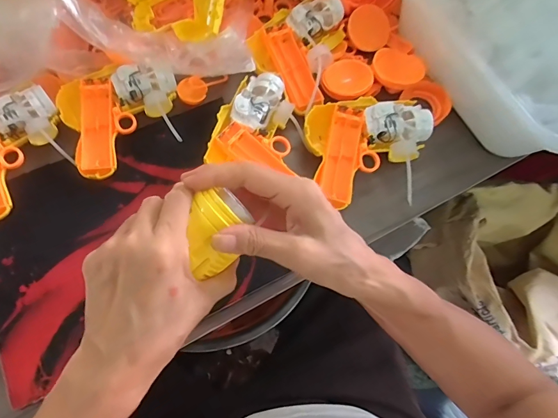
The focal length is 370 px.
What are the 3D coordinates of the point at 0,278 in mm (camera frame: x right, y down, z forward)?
(-283, 70, 333)

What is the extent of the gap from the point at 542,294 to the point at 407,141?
2.210 ft

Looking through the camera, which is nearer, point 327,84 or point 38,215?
point 38,215

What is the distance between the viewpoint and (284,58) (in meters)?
0.465

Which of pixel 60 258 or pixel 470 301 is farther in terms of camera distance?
pixel 470 301

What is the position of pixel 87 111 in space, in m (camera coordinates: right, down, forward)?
(-0.218, -0.111, 0.390)

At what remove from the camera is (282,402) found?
1.489ft

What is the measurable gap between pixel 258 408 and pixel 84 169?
0.355 meters

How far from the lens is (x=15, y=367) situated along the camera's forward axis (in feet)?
1.015

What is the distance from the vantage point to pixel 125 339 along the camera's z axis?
19.9 centimetres

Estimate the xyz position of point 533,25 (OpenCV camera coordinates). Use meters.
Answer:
(0.256, -0.188, 0.426)

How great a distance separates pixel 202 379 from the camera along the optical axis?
0.524 meters

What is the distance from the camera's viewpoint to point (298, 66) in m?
0.460

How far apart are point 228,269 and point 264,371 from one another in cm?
32.1

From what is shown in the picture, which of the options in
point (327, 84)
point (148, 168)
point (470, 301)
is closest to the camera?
point (148, 168)

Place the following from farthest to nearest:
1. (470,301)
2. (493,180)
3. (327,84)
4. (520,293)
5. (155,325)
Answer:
(493,180) > (520,293) > (470,301) > (327,84) > (155,325)

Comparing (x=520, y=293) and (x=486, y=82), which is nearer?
(x=486, y=82)

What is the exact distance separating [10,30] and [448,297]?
0.775 meters

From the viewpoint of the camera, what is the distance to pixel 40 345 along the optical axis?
1.057 ft

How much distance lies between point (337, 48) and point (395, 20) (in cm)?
9.2

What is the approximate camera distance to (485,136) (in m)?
0.463

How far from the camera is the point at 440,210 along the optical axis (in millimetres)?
815

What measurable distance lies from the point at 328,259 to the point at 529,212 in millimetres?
861
